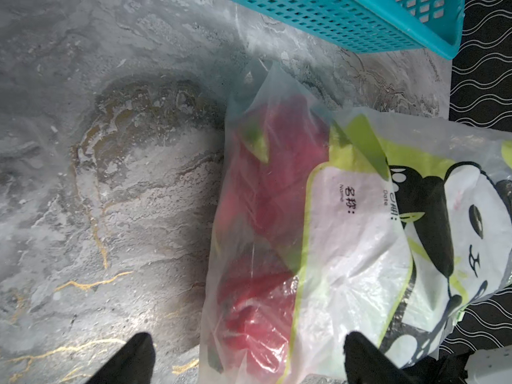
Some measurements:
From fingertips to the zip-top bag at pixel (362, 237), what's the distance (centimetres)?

About 8.8 cm straight-line.

